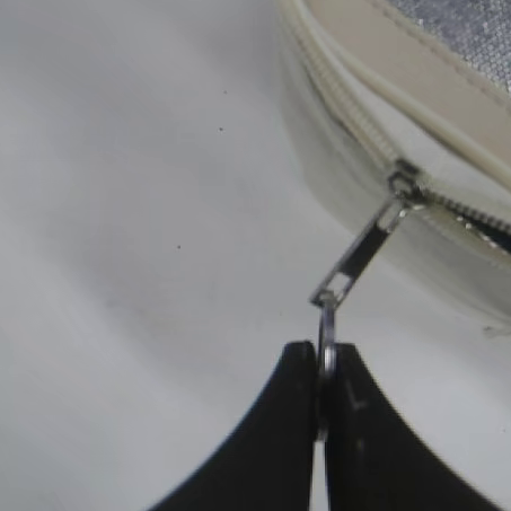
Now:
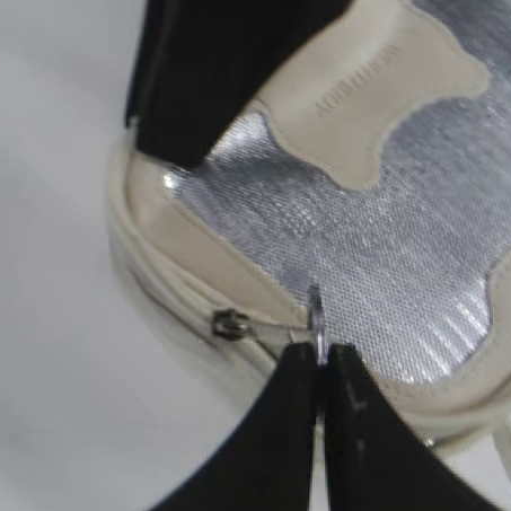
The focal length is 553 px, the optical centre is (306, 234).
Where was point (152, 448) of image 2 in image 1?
[287, 328]
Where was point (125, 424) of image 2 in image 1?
[259, 302]
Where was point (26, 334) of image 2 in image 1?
[155, 201]
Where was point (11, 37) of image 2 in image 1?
out of view
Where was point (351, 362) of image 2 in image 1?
on the gripper
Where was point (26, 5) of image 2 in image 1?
out of view
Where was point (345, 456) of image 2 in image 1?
on the gripper
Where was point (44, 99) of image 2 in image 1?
out of view
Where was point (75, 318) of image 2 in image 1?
[204, 188]
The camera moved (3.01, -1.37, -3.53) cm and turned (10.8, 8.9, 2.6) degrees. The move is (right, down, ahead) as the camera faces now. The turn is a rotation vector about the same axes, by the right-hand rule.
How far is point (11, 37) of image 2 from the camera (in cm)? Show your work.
In image 1: out of view, so can't triangulate
Depth by eye ≈ 35.2 cm
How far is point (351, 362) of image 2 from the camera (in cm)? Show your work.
In image 1: it moves with the camera, so can't triangulate
Depth by eye ≈ 10.6 cm
